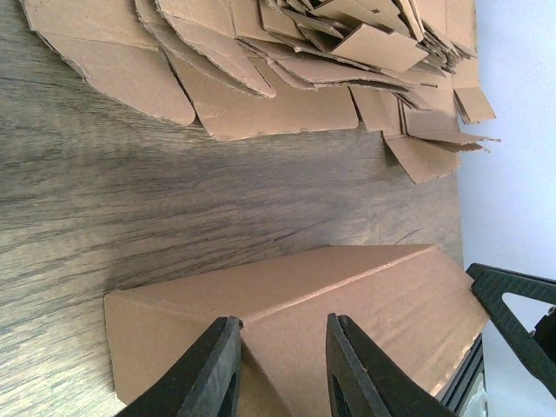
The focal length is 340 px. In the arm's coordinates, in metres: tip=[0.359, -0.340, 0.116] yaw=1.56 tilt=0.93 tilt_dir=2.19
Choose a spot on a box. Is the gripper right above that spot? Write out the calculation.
Box: at (365, 295)
Going straight down, the gripper lands at: (247, 325)
Gap right in the image ≈ 0.065 m
Gap up in the image ≈ 0.001 m
Image right, in the arm's axes = (cos(yaw), sin(yaw)) = (cos(1.56), sin(1.56)) = (0.011, 1.000)
Image up, in the arm's axes = (-sin(yaw), cos(yaw)) = (-1.000, 0.011)
Move = gap right * image right + gap up * image up = 0.065 * (0.011, 1.000) + 0.001 * (-1.000, 0.011) = (0.000, 0.065) m
New position = tip + move = (0.359, -0.340) + (0.000, 0.065) = (0.359, -0.275) m
Distance to move = sqrt(0.000^2 + 0.065^2) = 0.065 m
Lined up (within 0.02 m)? 0.065 >= 0.02, so no
